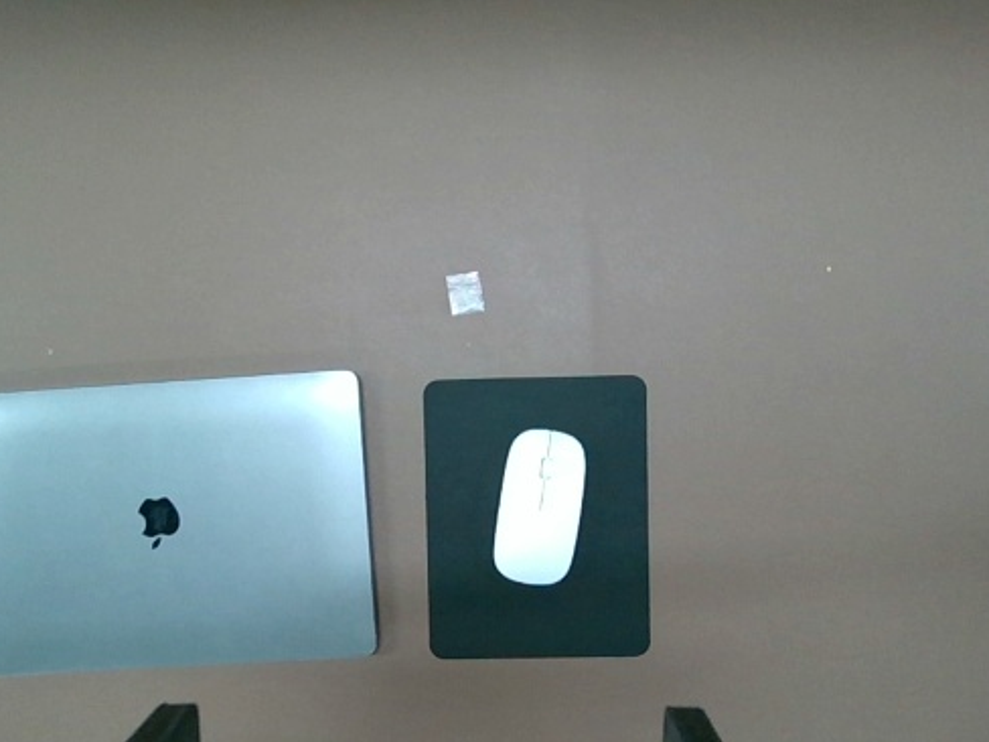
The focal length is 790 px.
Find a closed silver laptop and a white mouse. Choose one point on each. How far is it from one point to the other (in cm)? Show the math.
Closed silver laptop: pixel (165, 524), depth: about 57.4 cm
White mouse: pixel (542, 509), depth: about 56.3 cm
Gap in the image plane: about 27.5 cm
Depth gap = 57.4 - 56.3 = 1.1 cm
Straight-line distance = sqrt(gap in the image plane^2 + depth gap^2) = sqrt(27.5^2 + 1.1^2) = 27.5 cm
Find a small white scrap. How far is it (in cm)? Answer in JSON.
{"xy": [463, 294], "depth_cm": 57.5}
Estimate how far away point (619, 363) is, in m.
0.574
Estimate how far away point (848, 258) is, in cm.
56.7
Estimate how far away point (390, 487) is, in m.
0.581
